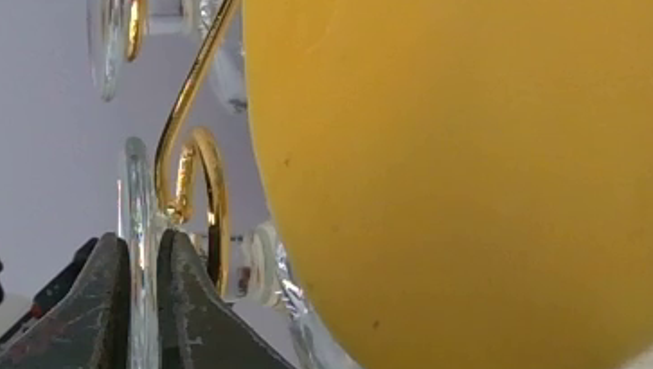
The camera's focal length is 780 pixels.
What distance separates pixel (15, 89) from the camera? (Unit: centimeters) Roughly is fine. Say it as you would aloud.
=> Eighty-three centimetres.
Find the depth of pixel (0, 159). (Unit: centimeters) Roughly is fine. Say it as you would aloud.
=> Eighty-three centimetres.
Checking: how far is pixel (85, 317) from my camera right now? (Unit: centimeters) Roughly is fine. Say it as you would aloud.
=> Ten centimetres.
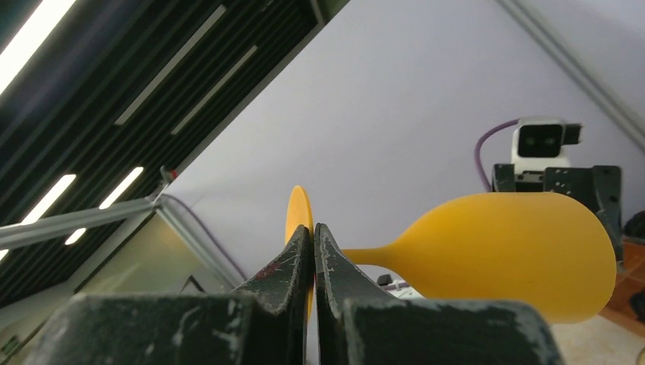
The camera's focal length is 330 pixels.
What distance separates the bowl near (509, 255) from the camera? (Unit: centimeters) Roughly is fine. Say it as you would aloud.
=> Sixteen centimetres.
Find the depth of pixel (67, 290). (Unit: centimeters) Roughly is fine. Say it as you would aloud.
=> Three hundred eighty-eight centimetres.
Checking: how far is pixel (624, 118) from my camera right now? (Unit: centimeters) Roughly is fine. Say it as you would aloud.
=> Seventy-four centimetres.
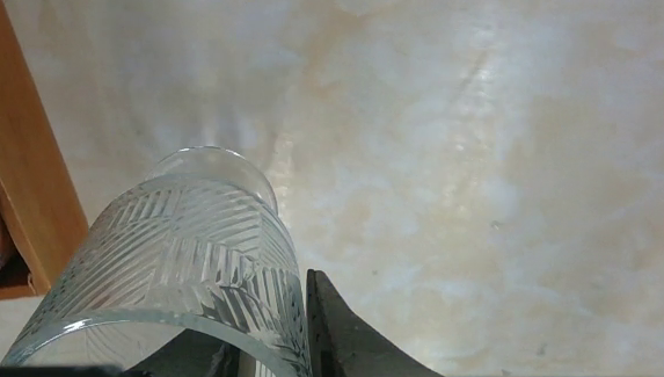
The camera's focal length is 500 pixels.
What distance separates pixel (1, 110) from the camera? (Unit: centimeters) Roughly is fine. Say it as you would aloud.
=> Eighteen centimetres.
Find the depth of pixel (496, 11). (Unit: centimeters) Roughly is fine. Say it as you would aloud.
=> Twenty-one centimetres.
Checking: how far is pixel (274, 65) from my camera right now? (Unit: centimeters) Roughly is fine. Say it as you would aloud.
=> Twenty-one centimetres.
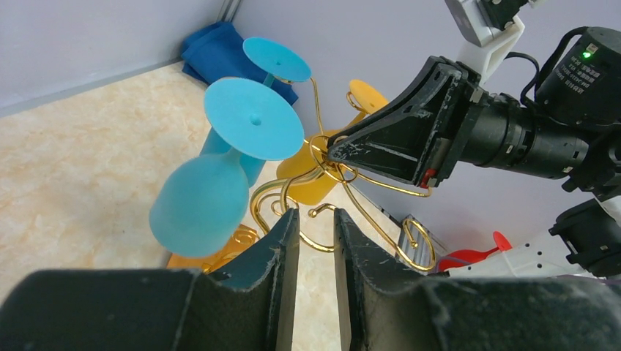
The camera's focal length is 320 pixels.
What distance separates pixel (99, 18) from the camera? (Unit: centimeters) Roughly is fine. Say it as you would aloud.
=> Fifty-three centimetres.
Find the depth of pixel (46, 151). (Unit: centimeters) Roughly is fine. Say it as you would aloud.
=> Forty-seven centimetres.
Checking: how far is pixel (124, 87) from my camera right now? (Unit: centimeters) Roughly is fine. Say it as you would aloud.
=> Sixty-two centimetres.
